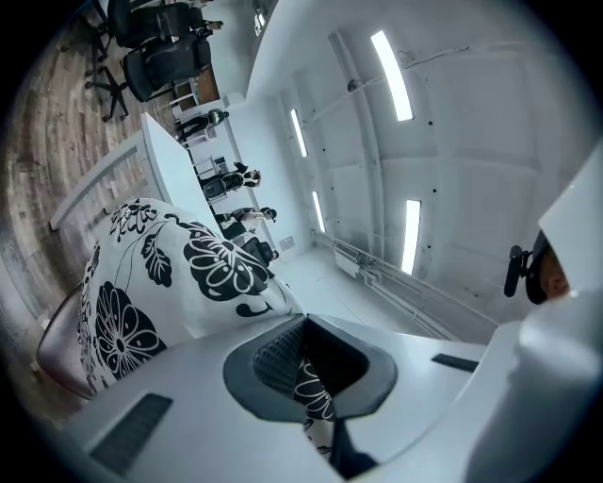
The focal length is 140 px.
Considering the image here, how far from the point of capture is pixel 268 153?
3.645m

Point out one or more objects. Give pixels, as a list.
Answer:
- printed cloth [160,274]

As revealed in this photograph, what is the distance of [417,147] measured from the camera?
5.255 ft

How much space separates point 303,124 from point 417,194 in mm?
3401

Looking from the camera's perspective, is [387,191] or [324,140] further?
[324,140]

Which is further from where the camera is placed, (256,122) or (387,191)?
(256,122)

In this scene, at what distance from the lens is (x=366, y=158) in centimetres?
240.0

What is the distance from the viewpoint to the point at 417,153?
1.646 meters

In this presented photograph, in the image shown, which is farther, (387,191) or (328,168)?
(328,168)

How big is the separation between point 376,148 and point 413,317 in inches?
127.56

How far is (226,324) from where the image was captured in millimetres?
97

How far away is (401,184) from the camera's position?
6.932ft

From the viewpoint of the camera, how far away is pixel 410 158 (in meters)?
1.793

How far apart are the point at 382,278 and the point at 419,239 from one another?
1232 mm

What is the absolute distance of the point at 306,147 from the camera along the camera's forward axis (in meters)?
3.622

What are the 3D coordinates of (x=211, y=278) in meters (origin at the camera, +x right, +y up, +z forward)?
(-0.075, -0.030, 0.104)

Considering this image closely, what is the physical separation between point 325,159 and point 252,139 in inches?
83.33

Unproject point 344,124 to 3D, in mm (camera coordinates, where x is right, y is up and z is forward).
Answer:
(902, 2581, 2507)
